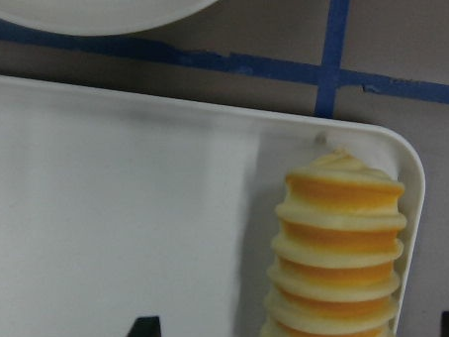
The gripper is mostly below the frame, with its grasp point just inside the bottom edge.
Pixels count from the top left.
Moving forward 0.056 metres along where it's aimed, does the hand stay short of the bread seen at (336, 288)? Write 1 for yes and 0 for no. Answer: 0
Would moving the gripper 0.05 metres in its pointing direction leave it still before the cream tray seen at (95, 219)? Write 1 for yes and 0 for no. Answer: 1
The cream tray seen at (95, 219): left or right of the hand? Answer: left
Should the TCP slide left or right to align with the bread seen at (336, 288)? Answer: right
